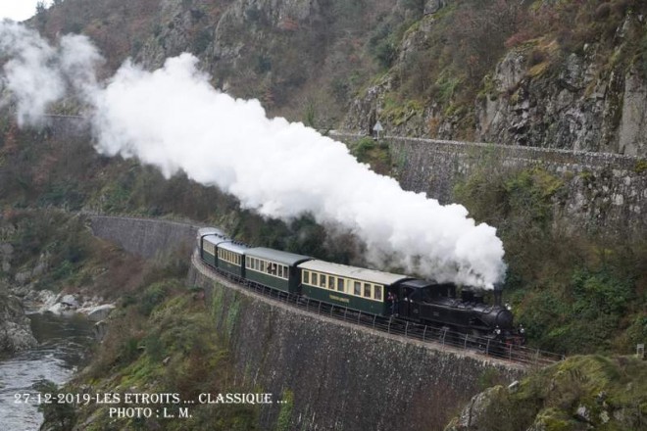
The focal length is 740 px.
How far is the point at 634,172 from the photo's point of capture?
26.6 meters

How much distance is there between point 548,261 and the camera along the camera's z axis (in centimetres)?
2734

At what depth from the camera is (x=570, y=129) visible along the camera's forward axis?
32.8m

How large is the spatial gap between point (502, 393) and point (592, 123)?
53.4ft

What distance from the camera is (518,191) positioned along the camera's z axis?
30.6m

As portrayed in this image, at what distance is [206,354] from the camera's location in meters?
36.2

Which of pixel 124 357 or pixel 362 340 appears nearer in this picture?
pixel 362 340

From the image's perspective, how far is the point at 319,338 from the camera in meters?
29.5

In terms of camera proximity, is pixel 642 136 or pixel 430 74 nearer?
pixel 642 136

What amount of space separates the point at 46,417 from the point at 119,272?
35813mm

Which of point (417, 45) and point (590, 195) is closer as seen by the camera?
point (590, 195)

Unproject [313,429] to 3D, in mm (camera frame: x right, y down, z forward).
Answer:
(-377, 7839, 27219)

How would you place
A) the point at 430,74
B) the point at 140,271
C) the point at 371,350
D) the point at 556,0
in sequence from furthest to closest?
1. the point at 140,271
2. the point at 430,74
3. the point at 556,0
4. the point at 371,350

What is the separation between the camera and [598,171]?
92.0ft

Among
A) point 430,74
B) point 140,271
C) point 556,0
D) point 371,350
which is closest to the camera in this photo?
point 371,350

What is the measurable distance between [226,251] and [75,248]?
39.5 meters

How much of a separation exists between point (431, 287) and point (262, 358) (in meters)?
9.63

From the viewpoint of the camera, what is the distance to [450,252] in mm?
27641

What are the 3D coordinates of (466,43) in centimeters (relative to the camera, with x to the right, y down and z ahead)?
(875, -1055, 4562)

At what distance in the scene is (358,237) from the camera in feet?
117

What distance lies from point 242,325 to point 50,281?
4418 centimetres

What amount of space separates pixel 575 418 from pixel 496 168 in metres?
17.5

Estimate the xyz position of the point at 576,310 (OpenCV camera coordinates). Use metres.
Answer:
(8.36, 3.12, 24.55)
